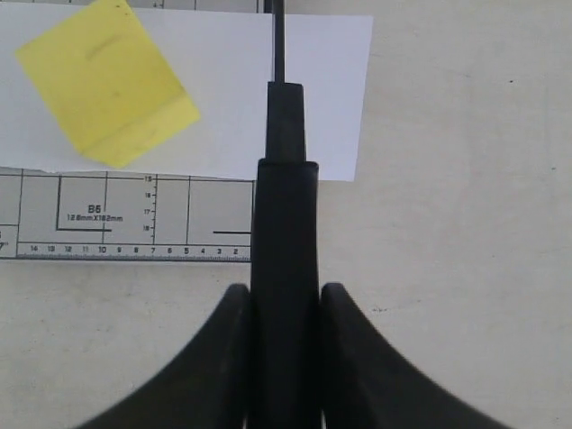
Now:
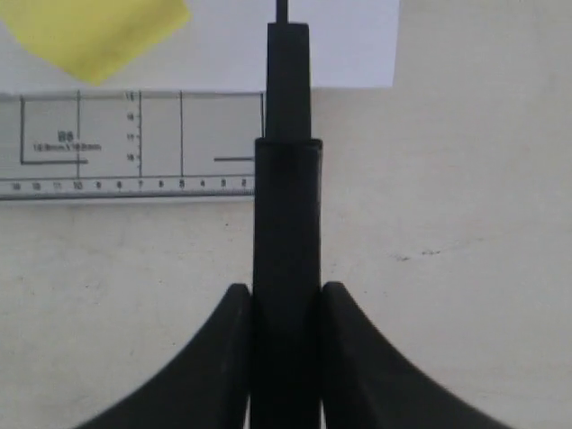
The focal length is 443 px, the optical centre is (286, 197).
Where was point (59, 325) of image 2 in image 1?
[73, 362]
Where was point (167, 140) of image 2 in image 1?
[176, 215]
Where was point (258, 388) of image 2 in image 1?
on the gripper
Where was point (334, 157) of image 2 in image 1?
hidden
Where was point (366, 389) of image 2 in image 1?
on the gripper
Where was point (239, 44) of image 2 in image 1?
[237, 143]
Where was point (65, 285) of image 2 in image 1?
[80, 327]
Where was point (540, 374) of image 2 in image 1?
hidden
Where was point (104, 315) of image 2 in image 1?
[111, 354]
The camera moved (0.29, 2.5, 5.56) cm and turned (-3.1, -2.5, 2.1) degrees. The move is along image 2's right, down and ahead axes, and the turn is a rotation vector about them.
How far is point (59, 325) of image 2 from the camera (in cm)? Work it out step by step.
In image 1: (73, 362)
Lens distortion: small
Without the rotation = (73, 362) rotated by (3.1, 2.5, -2.1) degrees = (105, 339)
Parallax in x = 105 - 59 = 46 px
Pixels from centre = 105 - 286 = -181 px
Depth = (focal length × move right - pixels from centre × move ahead) / parallax = (443 × 0.29 - (-181) × 5.56) / 46 = (128.47 - (-1006.36)) / 46 = 1134.83 / 46 = 24.7 cm
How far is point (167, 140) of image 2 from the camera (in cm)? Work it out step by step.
In image 1: (176, 215)
Lens distortion: small
Without the rotation = (176, 215) rotated by (3.1, 2.5, -2.1) degrees = (197, 195)
Parallax in y = 195 - 140 = 55 px
Pixels from centre = 195 - 197 = -2 px
Depth = (focal length × move down - pixels from centre × move ahead) / parallax = (443 × 2.5 - (-2) × 5.56) / 55 = (1107.5 - (-11.12)) / 55 = 1118.62 / 55 = 20.3 cm
